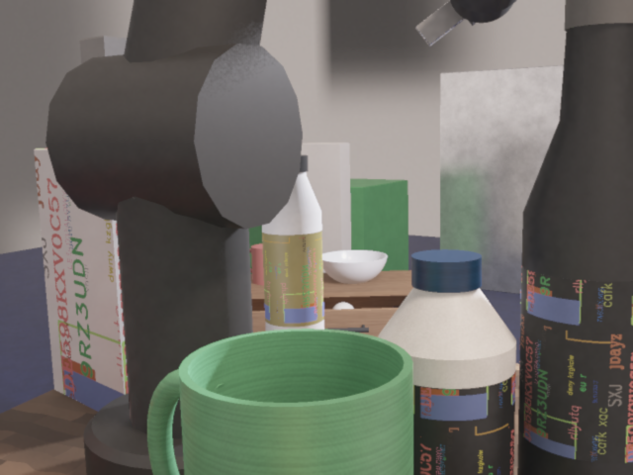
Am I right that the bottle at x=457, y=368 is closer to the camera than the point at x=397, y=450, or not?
no

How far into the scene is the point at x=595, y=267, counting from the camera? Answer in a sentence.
The point at x=595, y=267 is at a depth of 27.8 cm.

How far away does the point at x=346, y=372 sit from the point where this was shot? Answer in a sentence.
Seen from the camera, the point at x=346, y=372 lies at a depth of 27.4 cm.

